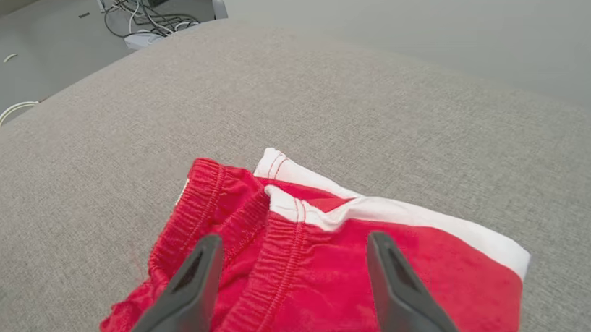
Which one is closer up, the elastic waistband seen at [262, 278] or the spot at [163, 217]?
elastic waistband seen at [262, 278]
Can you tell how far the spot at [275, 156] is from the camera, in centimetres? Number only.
24.1
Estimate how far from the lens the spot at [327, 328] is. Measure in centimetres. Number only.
12.9
